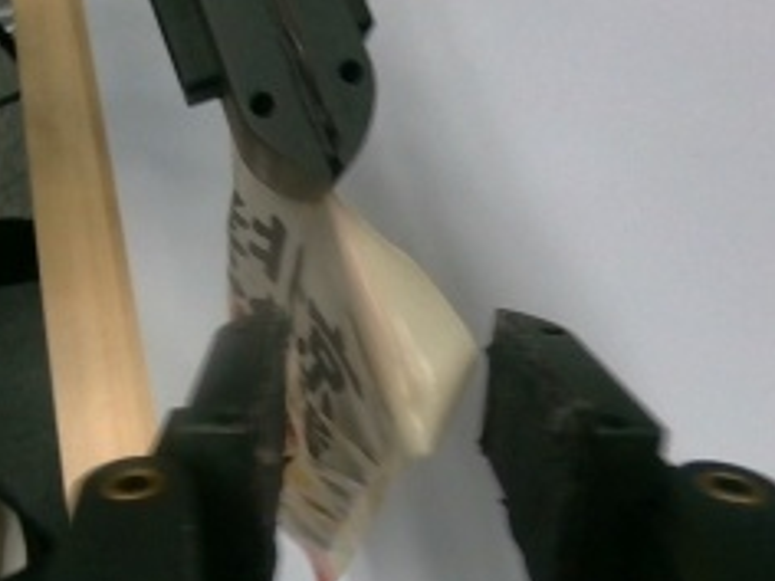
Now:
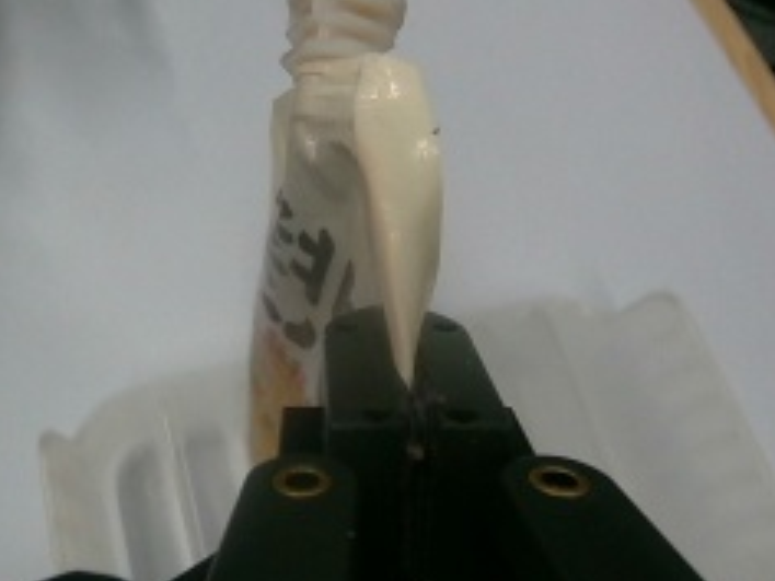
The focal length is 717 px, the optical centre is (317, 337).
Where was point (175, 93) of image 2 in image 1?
[439, 261]
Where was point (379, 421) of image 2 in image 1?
on the gripper
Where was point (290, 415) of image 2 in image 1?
on the gripper
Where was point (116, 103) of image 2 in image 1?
hidden
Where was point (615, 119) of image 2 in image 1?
out of view
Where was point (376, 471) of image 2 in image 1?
on the gripper
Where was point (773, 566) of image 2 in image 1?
out of view
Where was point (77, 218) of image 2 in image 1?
hidden
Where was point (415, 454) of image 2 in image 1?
on the gripper
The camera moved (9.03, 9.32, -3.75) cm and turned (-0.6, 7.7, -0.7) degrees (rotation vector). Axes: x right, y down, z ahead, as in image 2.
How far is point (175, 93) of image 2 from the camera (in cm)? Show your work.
Match in image 1: (439, 261)
Lens distortion: small
Without the rotation = (439, 261) rotated by (0.6, -7.7, 0.7) degrees = (343, 255)
Parallax in x = 343 - 175 = 168 px
Pixels from centre = 343 - 317 = 26 px
Depth = (focal length × move right - pixels from centre × move ahead) / parallax = (717 × 9.03 - 26 × (-3.75)) / 168 = (6474.51 - (-97.5)) / 168 = 6572.01 / 168 = 39.1 cm
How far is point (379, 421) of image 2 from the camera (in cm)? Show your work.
Match in image 1: it moves with the camera, so can't triangulate
Depth ≈ 8.3 cm
